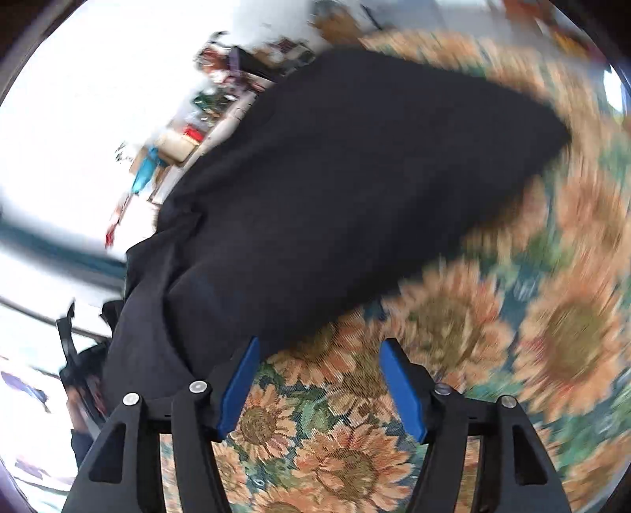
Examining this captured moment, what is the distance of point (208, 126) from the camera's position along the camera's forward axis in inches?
69.30

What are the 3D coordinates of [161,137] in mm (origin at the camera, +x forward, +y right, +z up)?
(1578, -1381, 1197)

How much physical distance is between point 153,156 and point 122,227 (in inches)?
34.95

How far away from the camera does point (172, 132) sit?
1593 millimetres

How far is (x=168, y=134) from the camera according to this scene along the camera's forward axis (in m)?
1.593

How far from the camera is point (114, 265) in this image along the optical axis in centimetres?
225.8

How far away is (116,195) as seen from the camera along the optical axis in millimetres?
1834

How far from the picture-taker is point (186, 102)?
5.236 ft

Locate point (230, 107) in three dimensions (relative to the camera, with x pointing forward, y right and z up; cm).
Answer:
(166.8, -75.7, 144.7)

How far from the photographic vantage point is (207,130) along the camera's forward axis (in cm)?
177.7

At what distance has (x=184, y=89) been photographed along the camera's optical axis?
1.496 metres

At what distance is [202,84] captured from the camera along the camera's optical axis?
60.42 inches

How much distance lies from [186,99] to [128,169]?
2.995ft

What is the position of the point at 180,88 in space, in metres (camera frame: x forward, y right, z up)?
(1.474, -1.243, 1.679)
